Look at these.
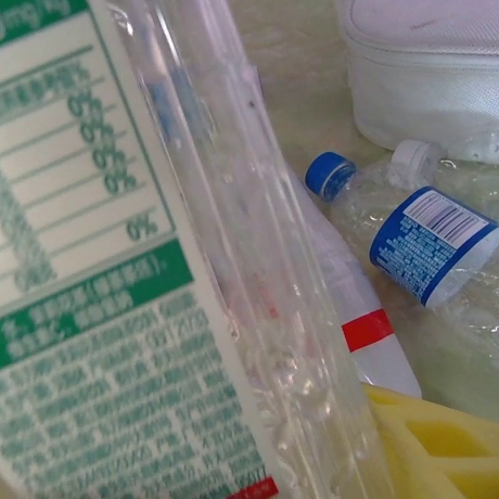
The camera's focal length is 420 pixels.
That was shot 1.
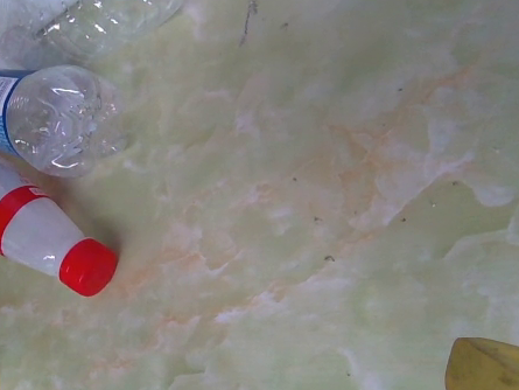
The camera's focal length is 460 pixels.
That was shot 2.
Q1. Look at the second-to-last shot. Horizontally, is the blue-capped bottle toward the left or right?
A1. right

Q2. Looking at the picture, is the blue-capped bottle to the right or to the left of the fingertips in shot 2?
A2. left

